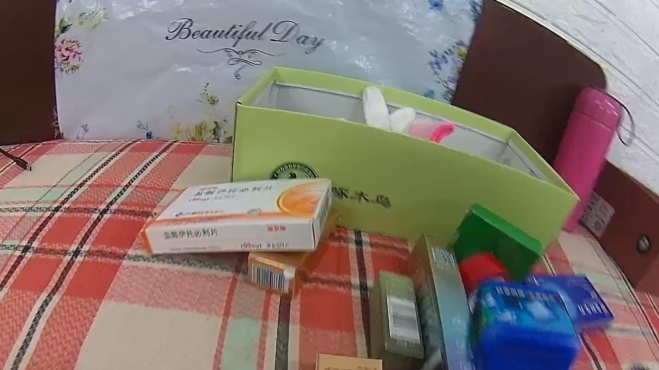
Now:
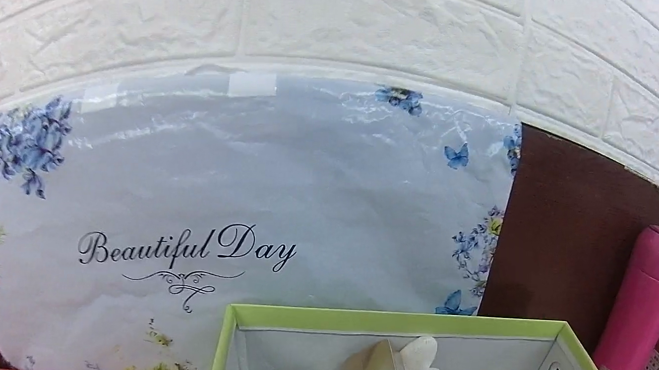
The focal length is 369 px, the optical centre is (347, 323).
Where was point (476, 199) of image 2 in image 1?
[448, 32]
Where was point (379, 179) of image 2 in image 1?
[384, 8]
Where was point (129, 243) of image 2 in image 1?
[208, 27]
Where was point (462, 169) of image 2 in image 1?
[439, 12]
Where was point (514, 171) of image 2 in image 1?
[475, 21]
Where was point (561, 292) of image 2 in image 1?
[515, 118]
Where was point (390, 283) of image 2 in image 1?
[385, 75]
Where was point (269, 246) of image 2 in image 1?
[307, 37]
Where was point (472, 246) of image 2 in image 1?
[443, 62]
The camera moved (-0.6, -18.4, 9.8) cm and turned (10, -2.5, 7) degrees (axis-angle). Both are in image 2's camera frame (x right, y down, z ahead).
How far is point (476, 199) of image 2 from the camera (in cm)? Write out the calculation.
In image 1: (448, 32)
Lens distortion: too large to triangulate
Estimated depth ≈ 24.9 cm
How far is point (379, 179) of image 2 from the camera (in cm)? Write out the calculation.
In image 1: (384, 8)
Lens distortion: too large to triangulate
Estimated depth ≈ 23.3 cm
